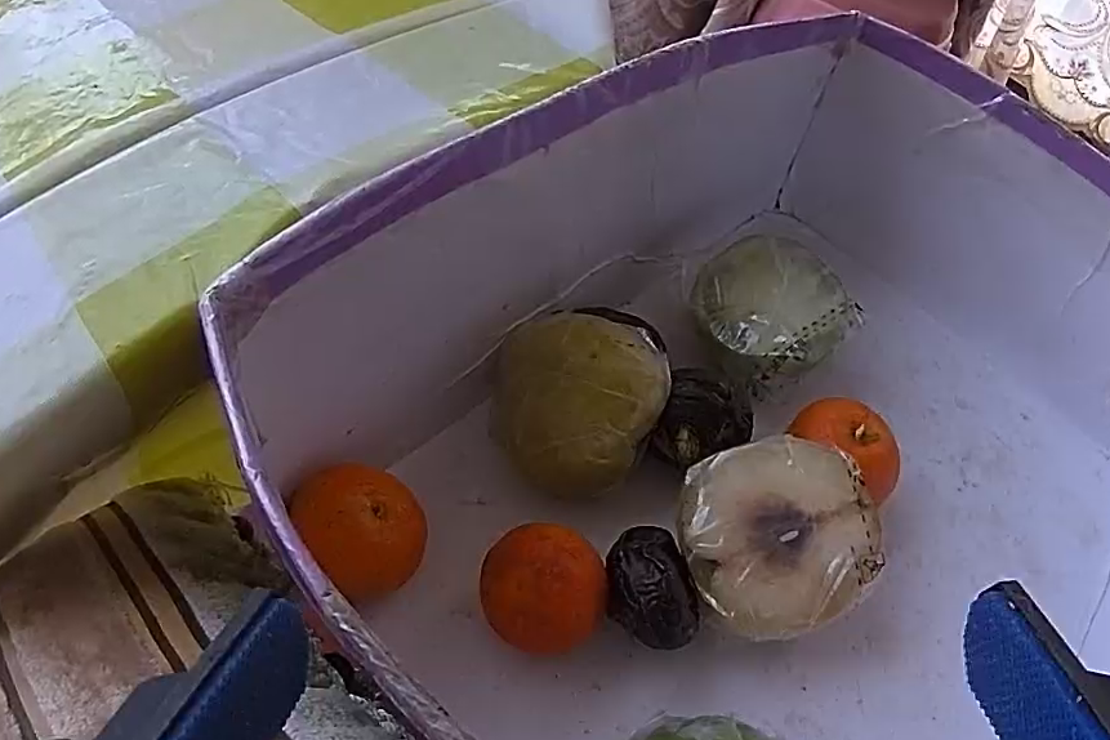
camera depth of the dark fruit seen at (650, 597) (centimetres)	22
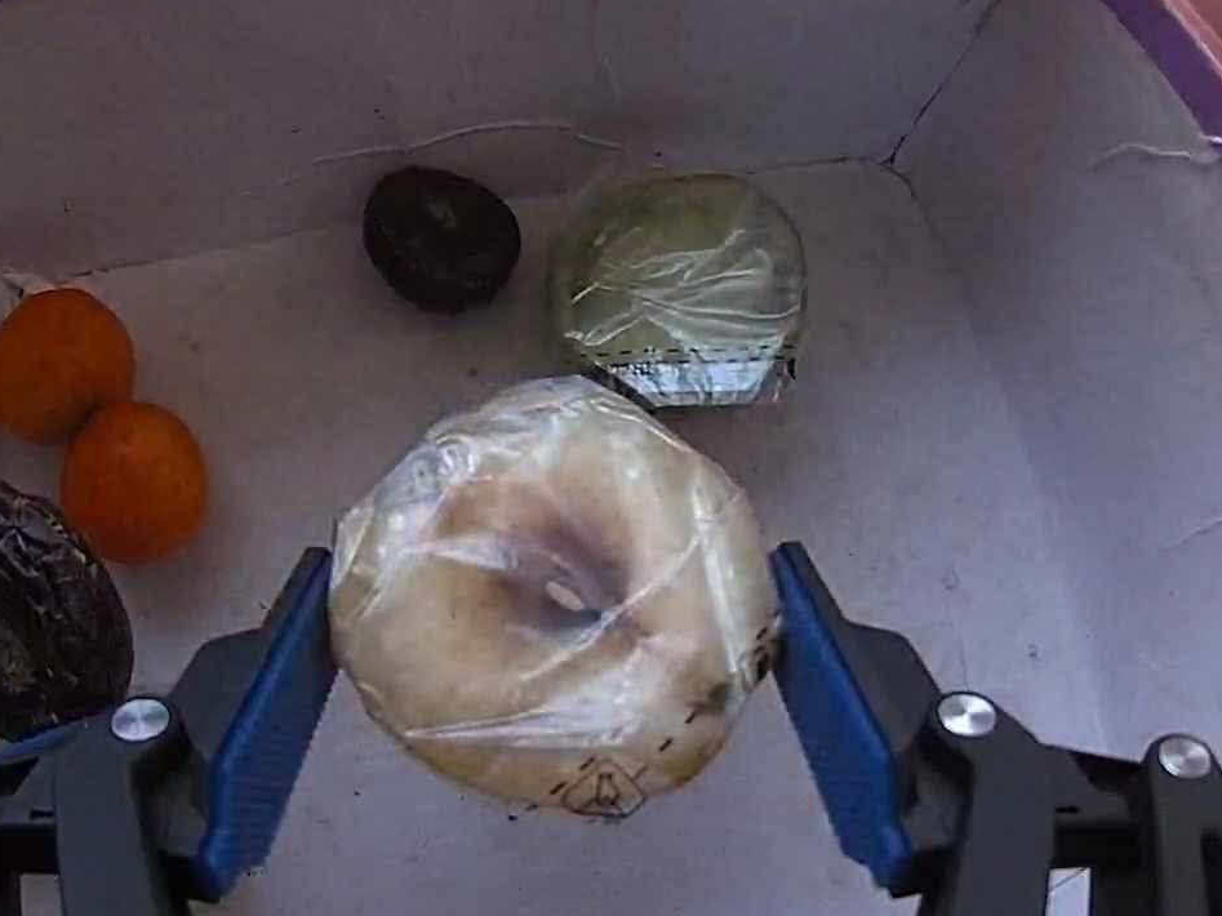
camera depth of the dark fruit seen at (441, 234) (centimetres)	19
